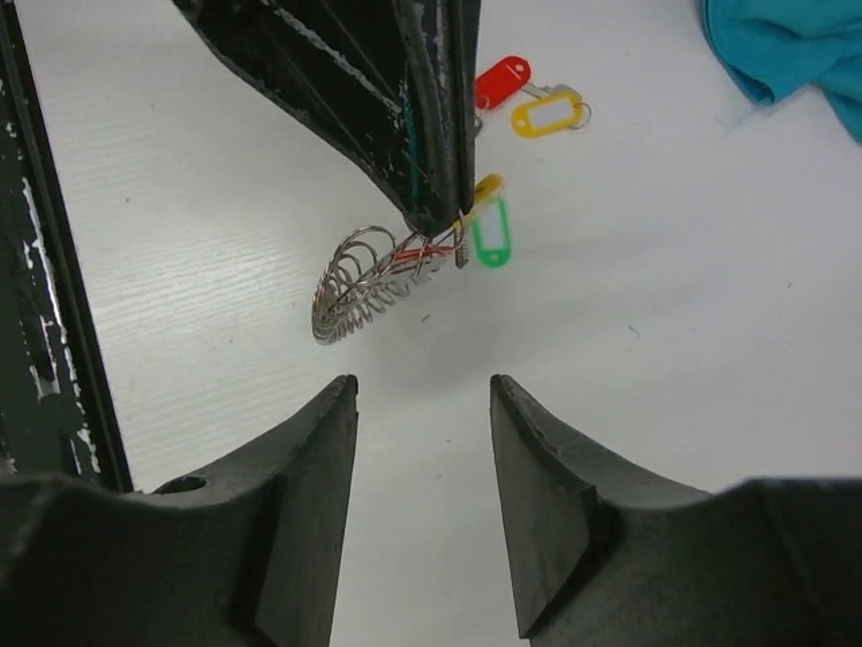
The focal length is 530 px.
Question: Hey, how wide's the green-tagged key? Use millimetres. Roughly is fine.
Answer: 23 millimeters.

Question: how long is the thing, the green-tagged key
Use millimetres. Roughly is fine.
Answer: 41 millimeters.

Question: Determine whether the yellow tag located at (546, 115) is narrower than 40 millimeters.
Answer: Yes.

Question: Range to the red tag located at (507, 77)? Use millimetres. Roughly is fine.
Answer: 336 millimeters.

